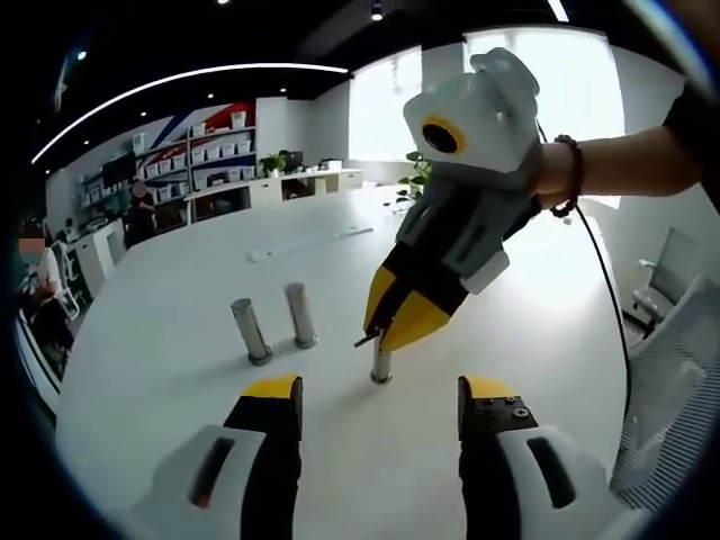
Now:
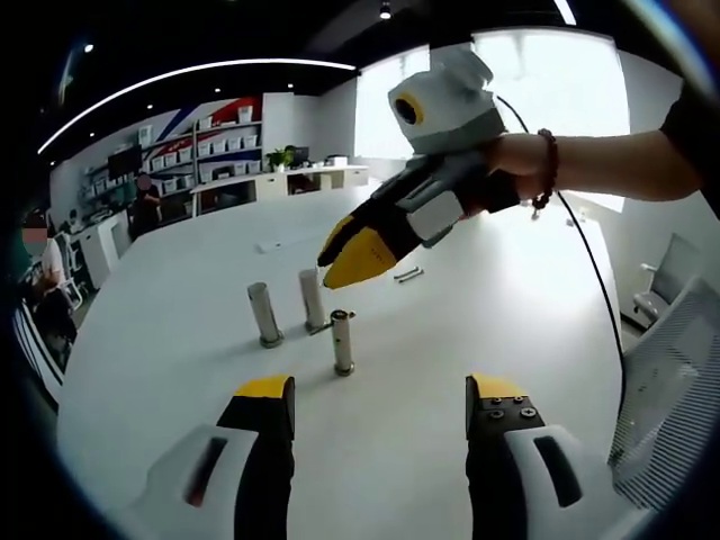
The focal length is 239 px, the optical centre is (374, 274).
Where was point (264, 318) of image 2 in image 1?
[251, 335]
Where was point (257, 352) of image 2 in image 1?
[246, 369]
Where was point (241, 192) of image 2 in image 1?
[235, 199]
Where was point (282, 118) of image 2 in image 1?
[276, 123]
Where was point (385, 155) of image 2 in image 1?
[378, 158]
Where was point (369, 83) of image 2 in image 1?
[362, 87]
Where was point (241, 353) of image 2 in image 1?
[230, 370]
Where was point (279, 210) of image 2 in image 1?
[273, 217]
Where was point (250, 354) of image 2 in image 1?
[239, 371]
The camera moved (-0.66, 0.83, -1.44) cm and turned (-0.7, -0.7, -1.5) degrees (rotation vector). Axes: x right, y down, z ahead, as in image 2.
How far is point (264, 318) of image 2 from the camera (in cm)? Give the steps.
Same point in image 1: (251, 335)
Lens distortion: too large to triangulate
Estimated depth ~ 20.5 cm
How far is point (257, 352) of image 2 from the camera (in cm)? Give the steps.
Same point in image 1: (246, 369)
Lens distortion: too large to triangulate
Estimated depth ~ 20.9 cm
